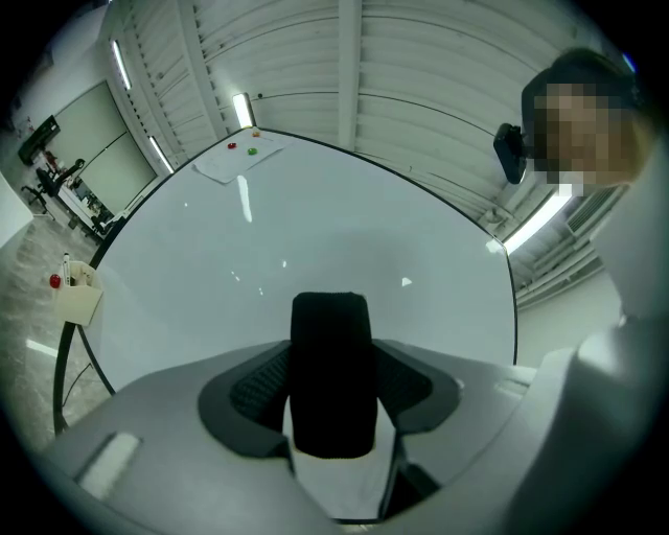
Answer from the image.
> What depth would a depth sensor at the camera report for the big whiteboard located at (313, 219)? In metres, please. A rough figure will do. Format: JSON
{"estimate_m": 0.31}
